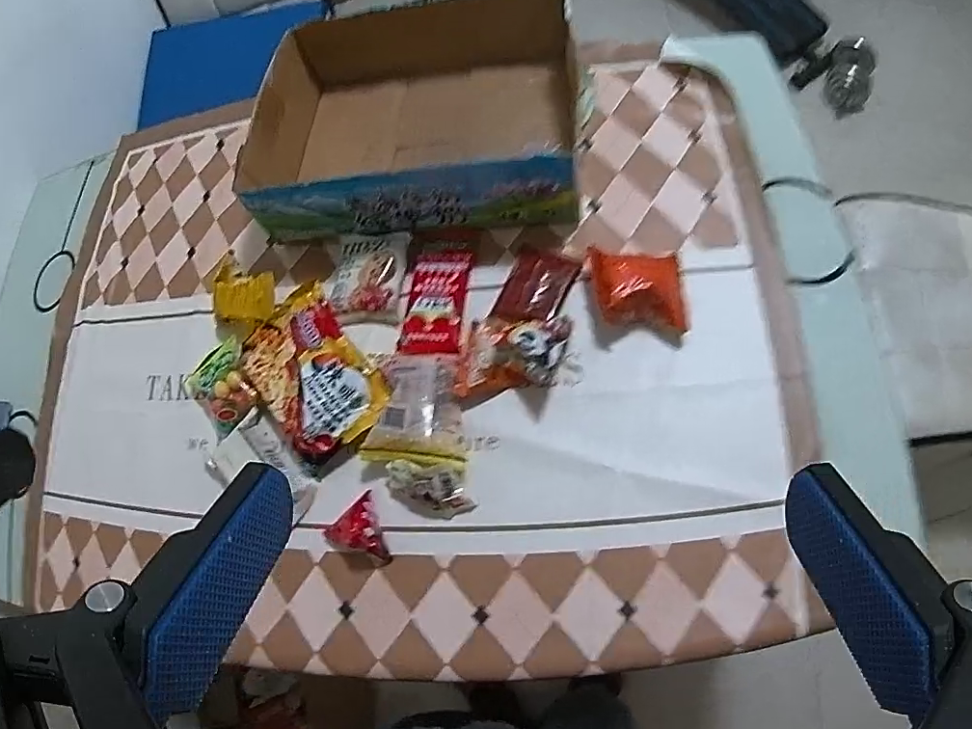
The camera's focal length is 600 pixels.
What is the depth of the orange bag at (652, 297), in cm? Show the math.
Actual size: about 8.5 cm
Endpoints: (592, 293), (686, 300)
Size in pixels = sqrt((686 - 592)^2 + (300 - 293)^2) = 94 px
Depth = focal length * actual size / size in pixels = 600 * 8.5 / 94 = 54.3 cm
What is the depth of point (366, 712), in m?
1.01
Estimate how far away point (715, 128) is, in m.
0.62
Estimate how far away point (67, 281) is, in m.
0.65
